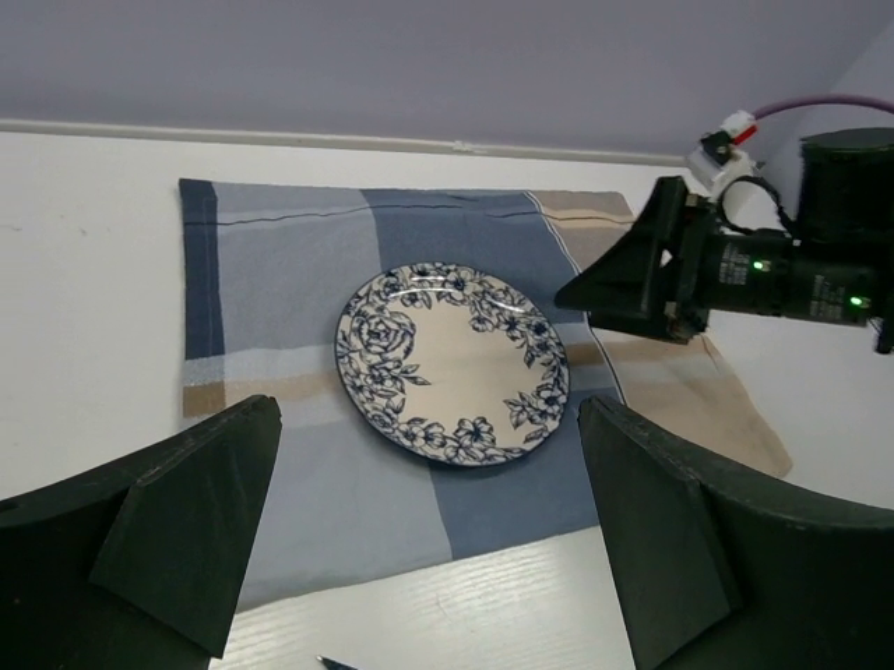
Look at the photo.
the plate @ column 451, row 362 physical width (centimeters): 21
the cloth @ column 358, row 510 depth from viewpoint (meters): 0.41
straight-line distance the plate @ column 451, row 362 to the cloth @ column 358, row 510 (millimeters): 159
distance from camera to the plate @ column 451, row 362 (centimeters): 50
